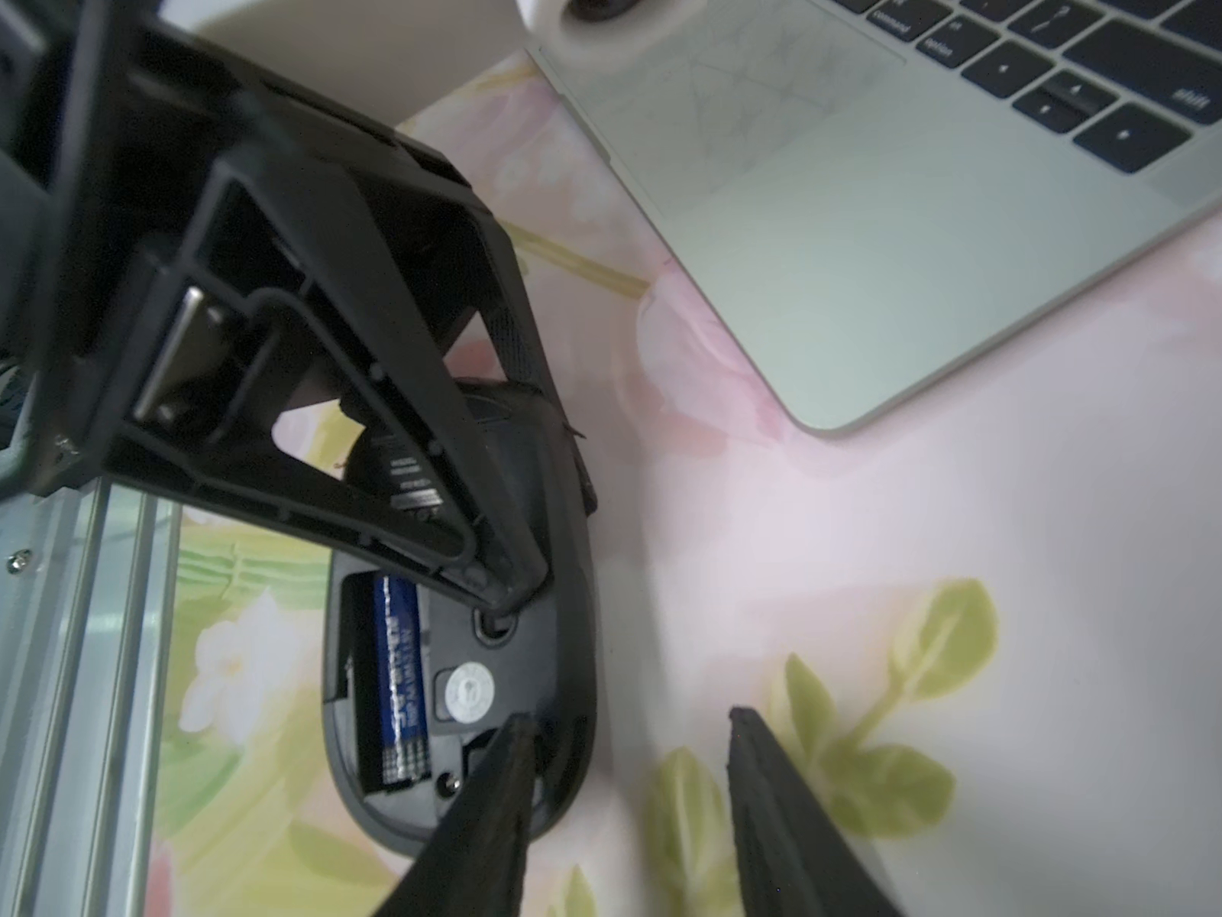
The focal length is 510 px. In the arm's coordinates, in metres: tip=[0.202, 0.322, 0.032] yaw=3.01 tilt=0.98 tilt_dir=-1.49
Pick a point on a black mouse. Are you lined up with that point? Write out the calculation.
Black mouse: pixel (558, 660)
Where the gripper would land, going straight down: (661, 739)
Offset right in the picture ≈ -0.014 m
Offset up in the picture ≈ 0.013 m
Picture right, in the arm's axes = (cos(yaw), sin(yaw)) = (cos(3.01), sin(3.01)) = (-0.991, 0.131)
Picture up, in the arm's axes = (-sin(yaw), cos(yaw)) = (-0.131, -0.991)
Move = offset right × picture right + offset up × picture up = -0.014 × (-0.991, 0.131) + 0.013 × (-0.131, -0.991) = (0.012, -0.015) m
Goal = tip + move = (0.202, 0.322) + (0.012, -0.015) = (0.214, 0.307) m
Distance to move = √(0.012² + (-0.015)²) = 0.019 m
Lined up (within 0.02 m)? 0.019 < 0.02, so yes
